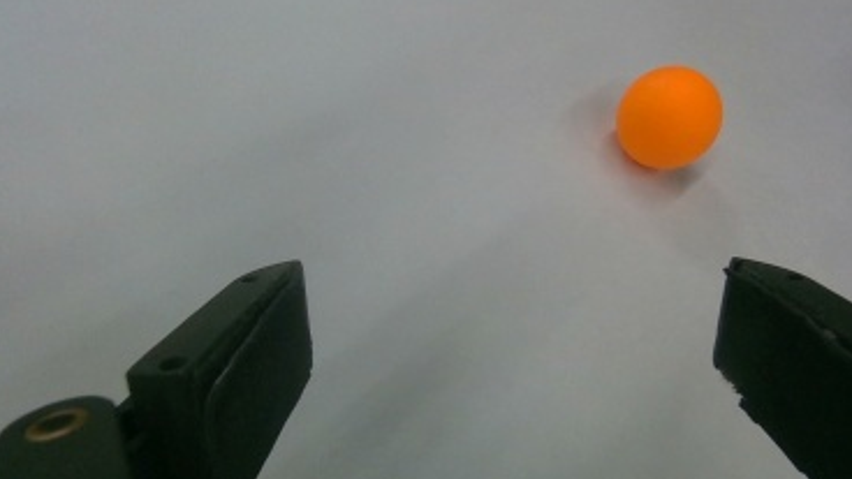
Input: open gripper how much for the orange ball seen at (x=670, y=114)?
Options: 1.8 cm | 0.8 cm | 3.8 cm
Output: 3.8 cm
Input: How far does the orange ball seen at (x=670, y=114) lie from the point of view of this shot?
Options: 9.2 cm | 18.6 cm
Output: 18.6 cm
